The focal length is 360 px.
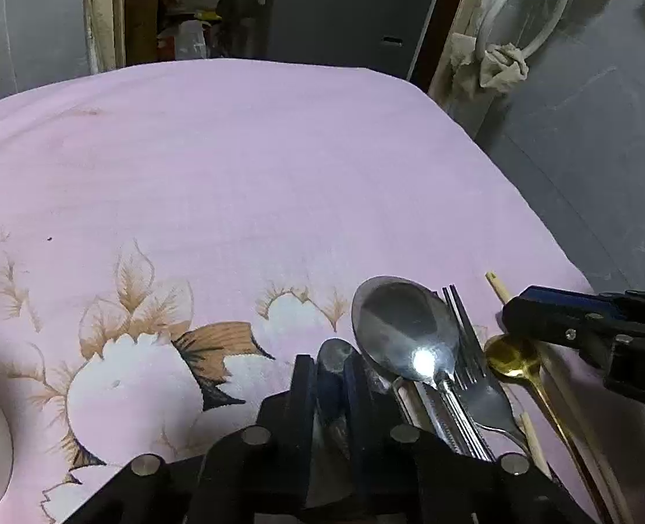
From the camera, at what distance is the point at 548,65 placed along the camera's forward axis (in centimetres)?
55.4

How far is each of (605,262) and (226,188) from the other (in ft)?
2.205

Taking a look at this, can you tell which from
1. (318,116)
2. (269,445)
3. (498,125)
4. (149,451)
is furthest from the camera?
(498,125)

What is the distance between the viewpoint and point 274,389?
0.383 ft

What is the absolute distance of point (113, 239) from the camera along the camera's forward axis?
142mm

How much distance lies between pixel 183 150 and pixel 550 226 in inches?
28.44

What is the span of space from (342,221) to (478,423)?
0.113 m

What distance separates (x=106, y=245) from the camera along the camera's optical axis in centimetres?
13.9

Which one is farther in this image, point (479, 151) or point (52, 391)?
point (479, 151)

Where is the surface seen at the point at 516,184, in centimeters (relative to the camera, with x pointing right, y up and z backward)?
(44.1, 18.1, -72.0)

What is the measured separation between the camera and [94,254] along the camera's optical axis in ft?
0.443

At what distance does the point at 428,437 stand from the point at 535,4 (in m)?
0.783

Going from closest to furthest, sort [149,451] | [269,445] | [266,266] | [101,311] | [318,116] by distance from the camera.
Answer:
1. [269,445]
2. [149,451]
3. [101,311]
4. [266,266]
5. [318,116]

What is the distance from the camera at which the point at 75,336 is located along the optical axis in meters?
0.111

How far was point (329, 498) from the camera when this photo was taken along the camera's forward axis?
96mm

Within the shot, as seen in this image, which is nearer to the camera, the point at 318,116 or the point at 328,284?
the point at 328,284

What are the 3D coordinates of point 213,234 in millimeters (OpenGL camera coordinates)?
(-49, 13, -156)

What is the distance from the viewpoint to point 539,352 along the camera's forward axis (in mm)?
145

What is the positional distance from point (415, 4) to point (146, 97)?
3.351ft

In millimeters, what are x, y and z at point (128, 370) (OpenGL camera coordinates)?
(-67, -36, -106)

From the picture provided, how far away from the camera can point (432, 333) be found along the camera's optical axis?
0.132 meters

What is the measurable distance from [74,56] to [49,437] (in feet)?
2.032

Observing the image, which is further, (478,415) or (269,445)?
(478,415)
